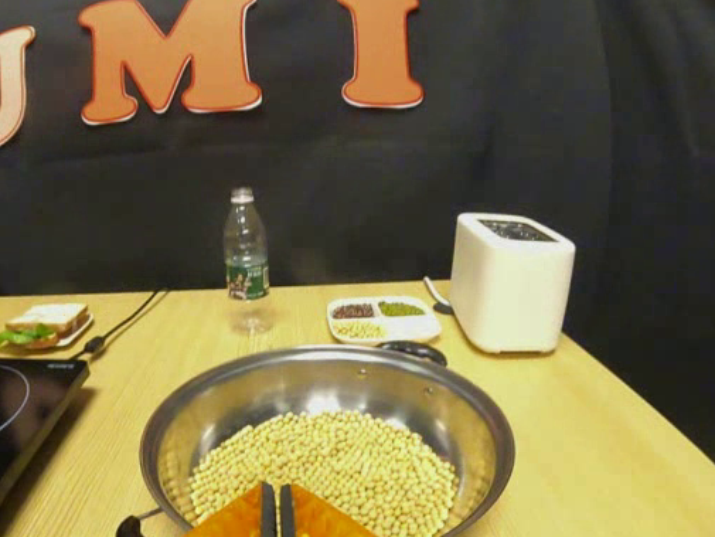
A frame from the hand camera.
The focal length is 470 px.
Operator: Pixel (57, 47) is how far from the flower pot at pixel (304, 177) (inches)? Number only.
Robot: Not in this picture.
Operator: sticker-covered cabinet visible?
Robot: No.
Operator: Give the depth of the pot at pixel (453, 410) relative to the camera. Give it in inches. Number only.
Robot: 14.3
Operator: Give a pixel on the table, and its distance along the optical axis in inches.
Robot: (609, 439), 14.5 inches
